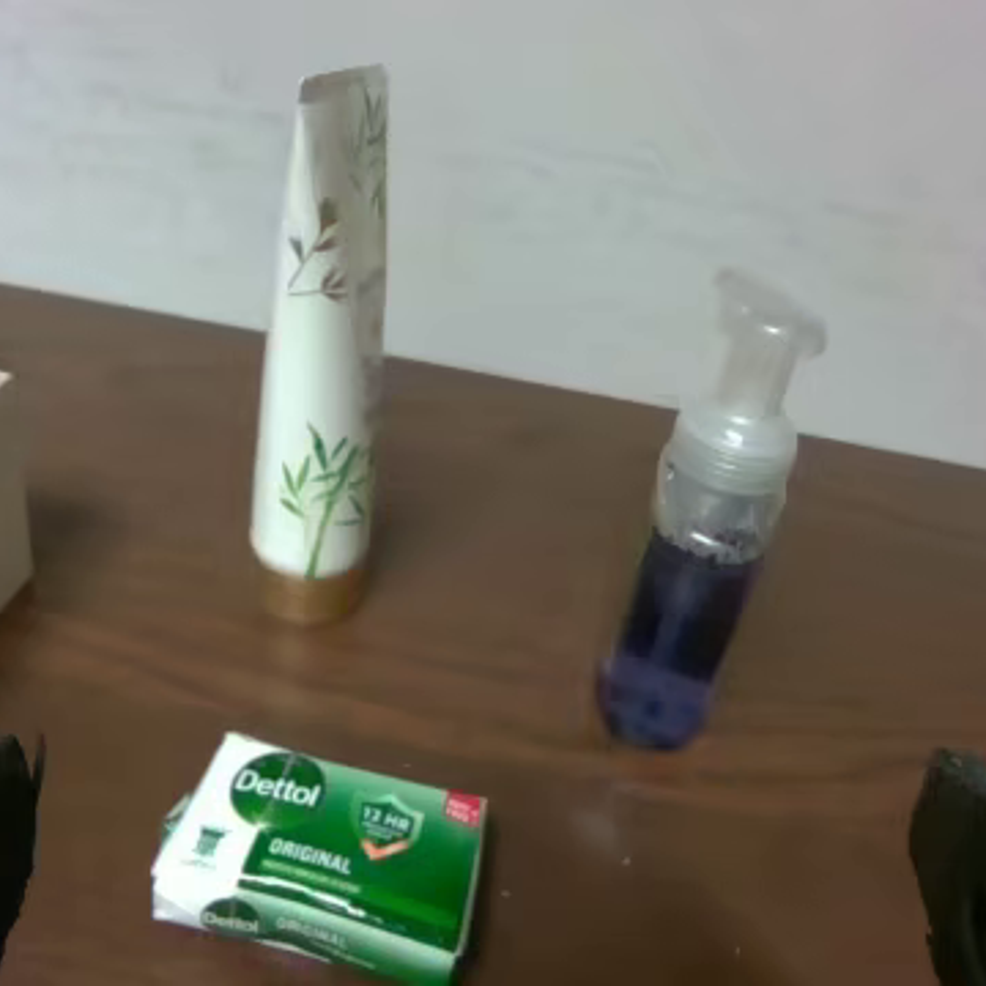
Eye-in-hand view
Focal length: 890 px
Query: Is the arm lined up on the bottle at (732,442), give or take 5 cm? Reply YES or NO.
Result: NO
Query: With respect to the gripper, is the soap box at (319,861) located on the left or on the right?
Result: left
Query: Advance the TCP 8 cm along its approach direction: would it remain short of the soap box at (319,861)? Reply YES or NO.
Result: YES
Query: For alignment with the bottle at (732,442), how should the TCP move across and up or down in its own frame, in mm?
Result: right: 83 mm, down: 34 mm
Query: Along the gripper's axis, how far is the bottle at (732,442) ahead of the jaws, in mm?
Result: 196 mm
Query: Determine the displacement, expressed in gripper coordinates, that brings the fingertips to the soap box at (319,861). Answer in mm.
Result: left: 42 mm, down: 123 mm, forward: 107 mm
